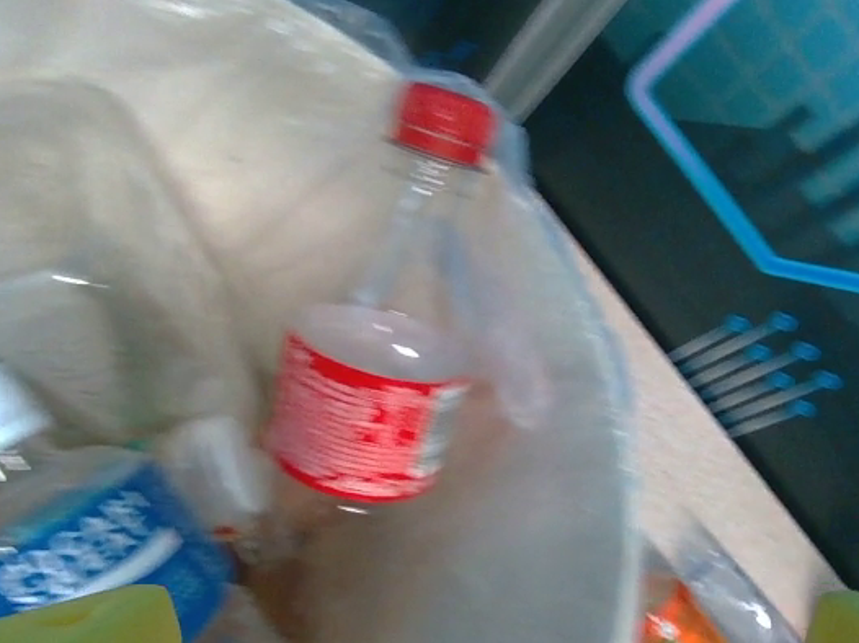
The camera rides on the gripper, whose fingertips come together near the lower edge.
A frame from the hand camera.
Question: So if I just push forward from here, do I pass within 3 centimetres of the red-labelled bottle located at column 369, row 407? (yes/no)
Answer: No

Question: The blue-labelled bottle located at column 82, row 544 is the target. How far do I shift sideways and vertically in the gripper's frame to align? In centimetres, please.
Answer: 10.3 to the left / 3.5 down

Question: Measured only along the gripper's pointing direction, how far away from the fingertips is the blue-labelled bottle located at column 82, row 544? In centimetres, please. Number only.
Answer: 5.4

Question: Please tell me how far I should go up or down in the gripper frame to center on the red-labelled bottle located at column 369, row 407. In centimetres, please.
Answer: 2.0 down

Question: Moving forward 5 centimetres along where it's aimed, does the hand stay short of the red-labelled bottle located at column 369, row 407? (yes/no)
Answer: Yes

